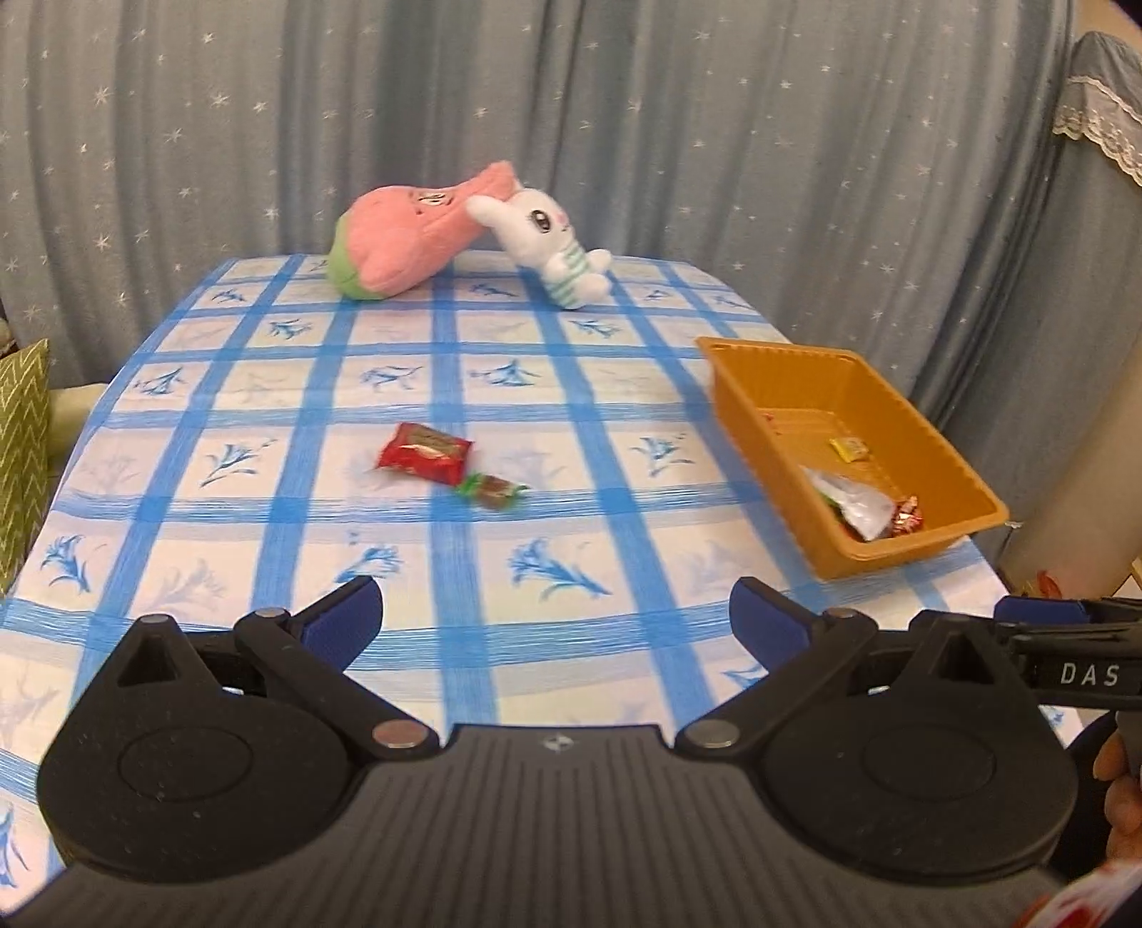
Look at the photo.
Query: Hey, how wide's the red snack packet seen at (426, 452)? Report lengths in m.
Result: 0.035 m
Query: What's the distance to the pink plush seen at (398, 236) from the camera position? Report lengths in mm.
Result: 535 mm
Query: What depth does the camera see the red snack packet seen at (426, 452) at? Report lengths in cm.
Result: 36.8 cm
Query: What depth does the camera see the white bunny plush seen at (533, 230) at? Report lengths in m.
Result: 0.554 m
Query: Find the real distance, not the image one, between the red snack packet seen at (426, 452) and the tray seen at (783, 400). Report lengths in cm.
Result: 36.5 cm
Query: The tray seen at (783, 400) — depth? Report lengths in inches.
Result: 20.5 in
